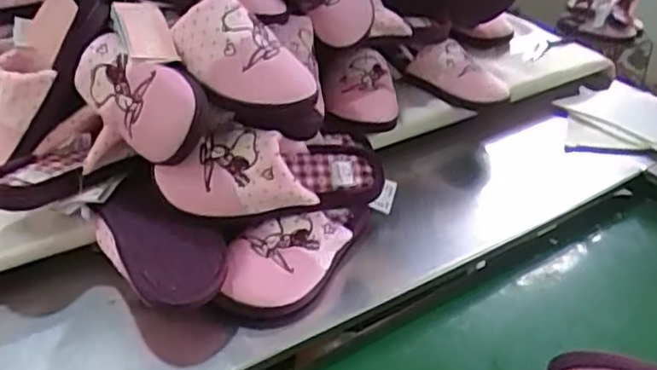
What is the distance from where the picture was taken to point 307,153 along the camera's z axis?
2.382 feet

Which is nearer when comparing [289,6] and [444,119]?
[289,6]

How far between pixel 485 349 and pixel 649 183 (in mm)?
368

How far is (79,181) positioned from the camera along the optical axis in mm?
735

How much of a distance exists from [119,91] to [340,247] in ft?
0.946

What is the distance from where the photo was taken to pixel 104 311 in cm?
69.8

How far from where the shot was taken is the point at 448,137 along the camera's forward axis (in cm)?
93.3

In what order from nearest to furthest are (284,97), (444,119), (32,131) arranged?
(284,97) → (32,131) → (444,119)

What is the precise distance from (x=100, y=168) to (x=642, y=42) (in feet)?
5.449

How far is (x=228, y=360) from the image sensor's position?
0.648m

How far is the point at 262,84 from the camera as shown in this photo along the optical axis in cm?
64.5

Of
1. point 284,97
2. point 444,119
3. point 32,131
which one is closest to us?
point 284,97

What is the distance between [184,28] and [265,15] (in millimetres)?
88

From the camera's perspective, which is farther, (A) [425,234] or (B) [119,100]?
(A) [425,234]

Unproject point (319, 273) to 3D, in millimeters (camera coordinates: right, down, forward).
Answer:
(-9, 93, 694)

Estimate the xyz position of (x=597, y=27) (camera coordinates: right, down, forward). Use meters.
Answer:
(0.726, -0.425, 1.788)

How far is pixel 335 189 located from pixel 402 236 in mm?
175

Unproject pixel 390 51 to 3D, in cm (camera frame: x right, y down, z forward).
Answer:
(9.0, -19.4, 96.3)

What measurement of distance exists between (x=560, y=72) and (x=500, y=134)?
12.4 cm

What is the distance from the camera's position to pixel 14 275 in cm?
70.8

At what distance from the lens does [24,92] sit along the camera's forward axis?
29.56 inches

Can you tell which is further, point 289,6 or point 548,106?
point 548,106

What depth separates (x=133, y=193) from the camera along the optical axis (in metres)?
0.724
